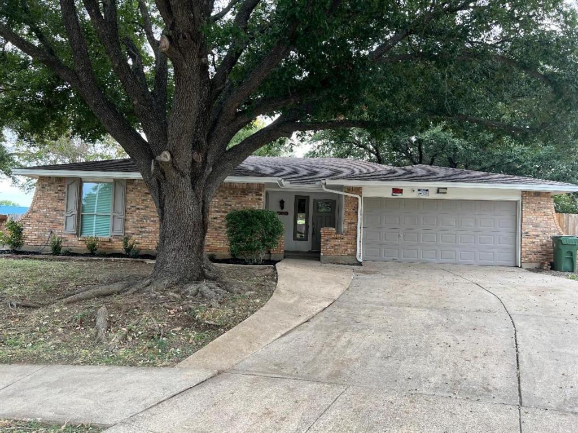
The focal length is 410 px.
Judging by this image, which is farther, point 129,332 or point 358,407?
point 129,332

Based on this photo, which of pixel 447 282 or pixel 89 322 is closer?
pixel 89 322

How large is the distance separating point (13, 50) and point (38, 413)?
10.3 m

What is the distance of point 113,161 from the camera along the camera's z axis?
46.0 ft

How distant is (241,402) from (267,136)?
5849mm

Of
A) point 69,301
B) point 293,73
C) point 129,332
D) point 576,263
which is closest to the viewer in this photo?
point 129,332

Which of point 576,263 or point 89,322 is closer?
point 89,322

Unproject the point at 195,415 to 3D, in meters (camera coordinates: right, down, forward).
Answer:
(-0.79, 1.69, 3.49)

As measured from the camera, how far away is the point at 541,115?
890 cm

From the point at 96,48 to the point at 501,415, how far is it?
11.1 meters

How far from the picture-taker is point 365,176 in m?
12.9

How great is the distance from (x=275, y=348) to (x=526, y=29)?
7462 mm

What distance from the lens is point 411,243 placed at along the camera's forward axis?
13.3m

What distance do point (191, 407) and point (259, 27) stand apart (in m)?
7.33

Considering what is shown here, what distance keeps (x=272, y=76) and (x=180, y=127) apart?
2.20 meters

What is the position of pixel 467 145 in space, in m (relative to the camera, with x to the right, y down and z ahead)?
(8.73, -3.50, 20.27)

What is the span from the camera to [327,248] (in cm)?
1259

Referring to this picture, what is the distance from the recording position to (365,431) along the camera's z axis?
3254 mm

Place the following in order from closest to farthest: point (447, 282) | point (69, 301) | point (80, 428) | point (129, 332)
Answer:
point (80, 428) → point (129, 332) → point (69, 301) → point (447, 282)

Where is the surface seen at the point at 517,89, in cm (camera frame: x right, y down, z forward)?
(508, -282, 920)

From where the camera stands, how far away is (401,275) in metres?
10.5

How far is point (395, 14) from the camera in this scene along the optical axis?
7.43 meters

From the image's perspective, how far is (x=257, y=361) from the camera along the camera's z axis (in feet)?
16.1
